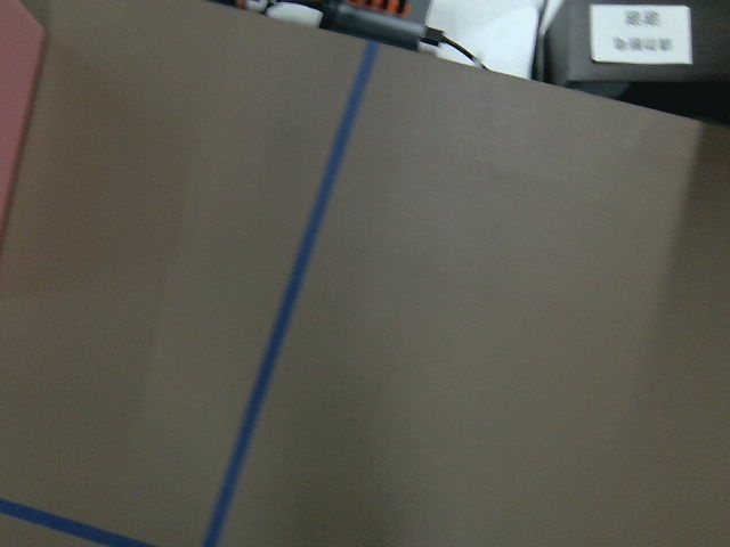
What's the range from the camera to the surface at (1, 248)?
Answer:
About 389 mm
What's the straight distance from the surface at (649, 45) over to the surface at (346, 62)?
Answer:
About 249 mm
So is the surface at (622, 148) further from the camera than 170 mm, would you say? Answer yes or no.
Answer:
Yes
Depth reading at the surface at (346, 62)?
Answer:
About 397 mm
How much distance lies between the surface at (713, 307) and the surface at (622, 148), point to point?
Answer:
About 130 mm
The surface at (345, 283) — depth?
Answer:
About 381 mm
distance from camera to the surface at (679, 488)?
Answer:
About 362 mm
